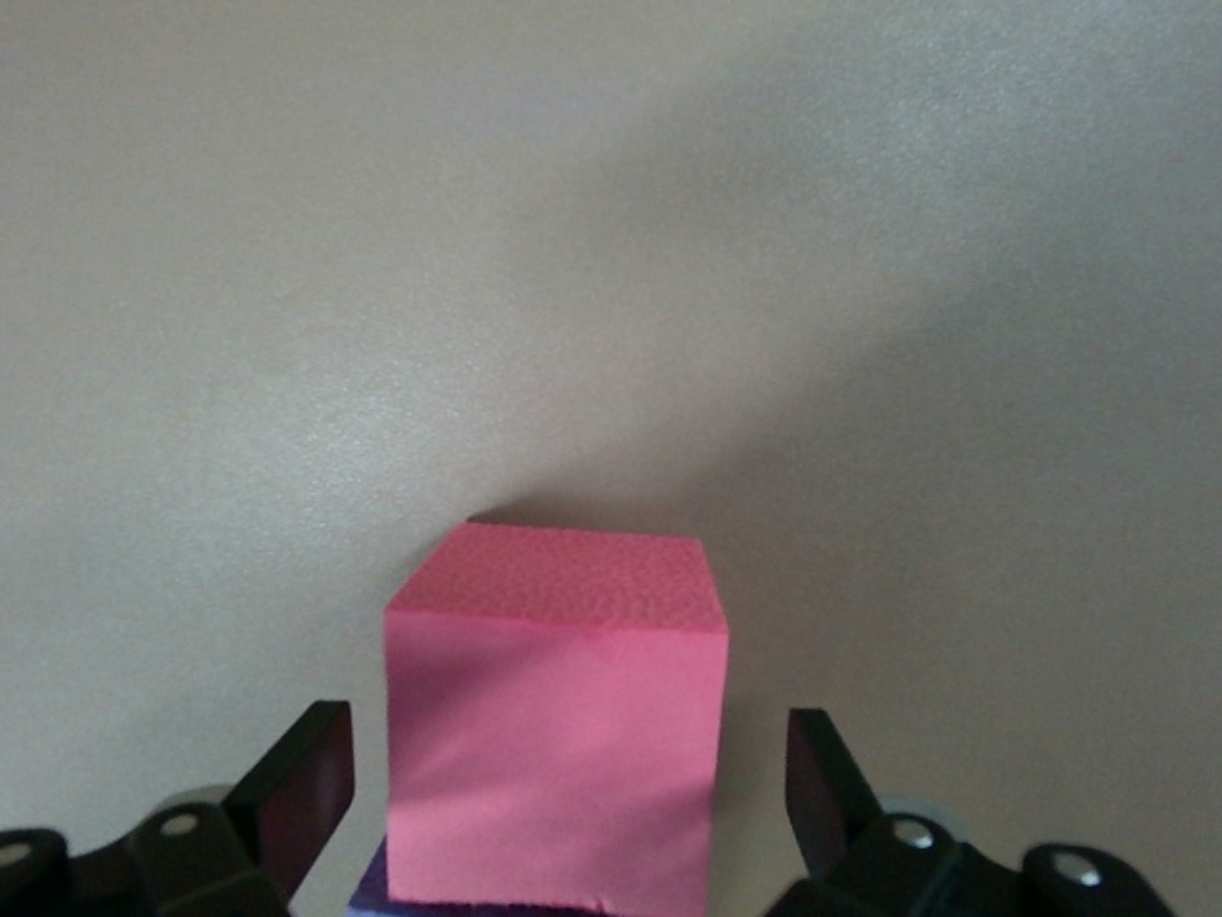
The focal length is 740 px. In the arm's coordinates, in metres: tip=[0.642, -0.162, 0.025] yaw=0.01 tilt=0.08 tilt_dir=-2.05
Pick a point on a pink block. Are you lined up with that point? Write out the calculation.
Pink block: pixel (558, 734)
Going straight down, the gripper lands at: (570, 746)
Error right in the picture ≈ 0.001 m
Error up in the picture ≈ 0.019 m
Picture right, in the arm's axes = (cos(yaw), sin(yaw)) = (cos(0.01), sin(0.01)) = (1.000, 0.010)
Picture up, in the arm's axes = (-sin(yaw), cos(yaw)) = (-0.010, 1.000)
Move = error right × picture right + error up × picture up = 0.001 × (1.000, 0.010) + 0.019 × (-0.010, 1.000) = (0.001, 0.019) m
Target = tip + move = (0.642, -0.162) + (0.001, 0.019) = (0.643, -0.143) m
Distance to move = √(0.001² + 0.019²) = 0.019 m
Lined up (within 0.02 m)? 0.019 < 0.02, so yes
